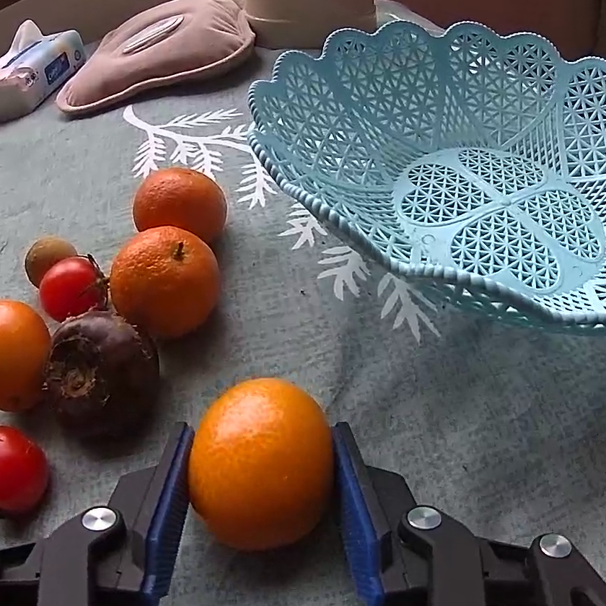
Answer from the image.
[request] 0.08 m of clearance, enough for the orange at (260, 478)?
[reply] Yes
[request] Report the depth value at the brown fruit at (47, 250). Answer in a sentence.
[reply] Relative to the camera, the brown fruit at (47, 250) sits at a depth of 0.176 m.
[request] Out of the orange at (260, 478) and the light blue lattice basket at (537, 189), which is closer in? Answer in a sentence.
[reply] Between the orange at (260, 478) and the light blue lattice basket at (537, 189), the one that comes first in depth is the orange.
